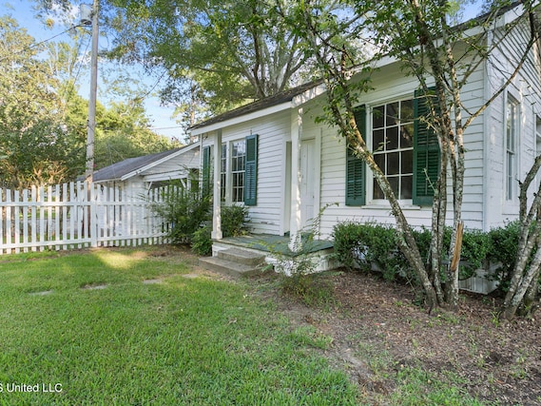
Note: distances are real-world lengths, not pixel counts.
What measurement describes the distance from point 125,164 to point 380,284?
53.9ft

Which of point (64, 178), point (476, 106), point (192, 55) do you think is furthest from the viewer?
point (192, 55)

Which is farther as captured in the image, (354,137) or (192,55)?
(192,55)

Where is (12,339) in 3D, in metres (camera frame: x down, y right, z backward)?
(1.19, -2.24, -2.68)

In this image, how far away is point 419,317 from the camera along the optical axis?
3.19 meters

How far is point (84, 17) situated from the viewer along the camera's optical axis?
11.3m

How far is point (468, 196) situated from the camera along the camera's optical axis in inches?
167

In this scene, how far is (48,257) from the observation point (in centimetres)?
665

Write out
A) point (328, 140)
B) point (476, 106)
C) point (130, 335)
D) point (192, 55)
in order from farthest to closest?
point (192, 55) → point (328, 140) → point (476, 106) → point (130, 335)

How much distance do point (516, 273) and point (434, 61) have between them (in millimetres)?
2358

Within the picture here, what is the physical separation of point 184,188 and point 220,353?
248 inches

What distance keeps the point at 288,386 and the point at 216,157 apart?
5.73 metres

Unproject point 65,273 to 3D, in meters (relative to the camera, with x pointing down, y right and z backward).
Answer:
(1.17, -3.41, -5.08)

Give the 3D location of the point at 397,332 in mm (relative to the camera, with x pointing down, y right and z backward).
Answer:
(1284, 1269, -2891)

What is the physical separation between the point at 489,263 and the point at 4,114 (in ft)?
38.4

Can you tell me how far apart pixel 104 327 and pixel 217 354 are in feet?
4.14

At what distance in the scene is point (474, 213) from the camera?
4.17 m

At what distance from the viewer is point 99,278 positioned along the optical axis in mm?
4784

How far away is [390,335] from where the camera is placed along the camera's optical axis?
284 centimetres

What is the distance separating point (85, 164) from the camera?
9491 millimetres

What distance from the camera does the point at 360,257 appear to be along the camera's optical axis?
195 inches

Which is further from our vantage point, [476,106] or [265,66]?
[265,66]

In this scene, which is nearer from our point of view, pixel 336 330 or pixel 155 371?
pixel 155 371
